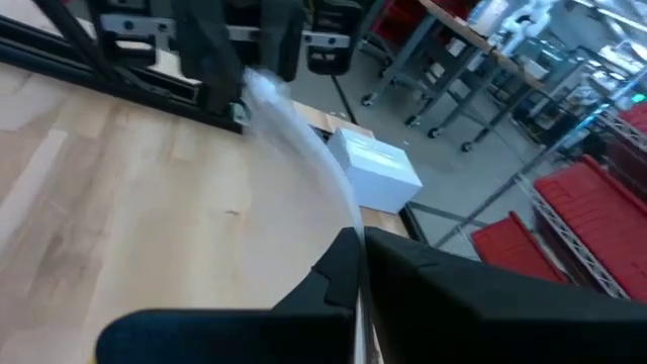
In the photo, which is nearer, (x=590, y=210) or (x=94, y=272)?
(x=94, y=272)

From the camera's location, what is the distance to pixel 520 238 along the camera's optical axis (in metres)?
1.326

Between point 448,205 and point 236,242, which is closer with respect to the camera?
point 236,242

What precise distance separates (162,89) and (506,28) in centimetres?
340.4

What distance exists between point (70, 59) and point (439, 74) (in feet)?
12.038

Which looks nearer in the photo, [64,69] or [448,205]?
[64,69]

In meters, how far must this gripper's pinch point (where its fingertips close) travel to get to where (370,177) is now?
0.430

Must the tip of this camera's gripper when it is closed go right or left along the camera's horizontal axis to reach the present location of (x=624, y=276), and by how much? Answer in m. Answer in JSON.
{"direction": "right", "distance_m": 0.875}

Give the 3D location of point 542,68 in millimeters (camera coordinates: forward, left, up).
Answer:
(3411, -2283, 1215)

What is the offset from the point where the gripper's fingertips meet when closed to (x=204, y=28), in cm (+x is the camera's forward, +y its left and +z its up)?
(9.0, 8.4, 11.3)

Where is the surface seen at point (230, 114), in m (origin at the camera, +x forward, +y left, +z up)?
(0.540, 0.156, 0.114)

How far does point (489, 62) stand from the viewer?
3.223 meters

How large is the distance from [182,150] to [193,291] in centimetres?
21.1

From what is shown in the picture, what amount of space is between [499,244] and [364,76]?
9.505 ft

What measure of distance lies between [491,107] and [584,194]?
3347mm

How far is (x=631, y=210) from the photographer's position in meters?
1.049

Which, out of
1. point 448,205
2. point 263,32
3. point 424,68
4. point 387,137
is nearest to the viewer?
point 263,32

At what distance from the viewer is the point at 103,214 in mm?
332

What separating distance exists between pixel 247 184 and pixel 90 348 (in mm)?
262

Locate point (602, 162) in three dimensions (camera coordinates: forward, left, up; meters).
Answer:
(1.218, -1.041, 0.081)

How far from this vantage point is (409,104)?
3.907 metres

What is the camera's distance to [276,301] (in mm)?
364

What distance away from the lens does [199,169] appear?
1.457ft

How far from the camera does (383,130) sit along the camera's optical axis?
9.803 ft

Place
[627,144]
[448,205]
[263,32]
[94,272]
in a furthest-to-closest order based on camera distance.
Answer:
[448,205] → [627,144] → [94,272] → [263,32]

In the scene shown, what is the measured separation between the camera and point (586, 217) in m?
1.100

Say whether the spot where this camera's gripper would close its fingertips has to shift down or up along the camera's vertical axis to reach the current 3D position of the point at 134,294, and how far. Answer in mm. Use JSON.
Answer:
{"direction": "down", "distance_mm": 82}
